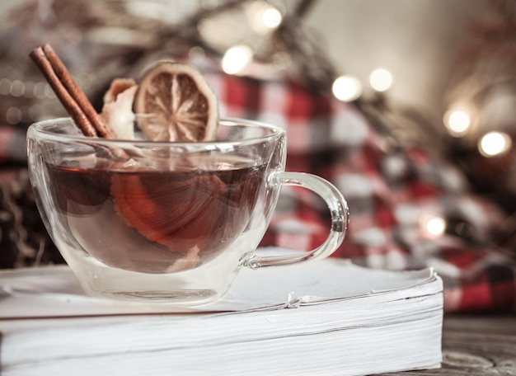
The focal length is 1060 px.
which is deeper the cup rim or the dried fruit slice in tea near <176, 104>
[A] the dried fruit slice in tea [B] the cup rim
[A] the dried fruit slice in tea

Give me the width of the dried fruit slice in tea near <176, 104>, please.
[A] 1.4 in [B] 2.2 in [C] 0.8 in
[A] 1.4 in

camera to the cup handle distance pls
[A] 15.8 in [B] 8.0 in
[A] 15.8 in

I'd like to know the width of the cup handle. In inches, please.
1.4 in

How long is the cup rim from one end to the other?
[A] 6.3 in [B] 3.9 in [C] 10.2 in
[B] 3.9 in

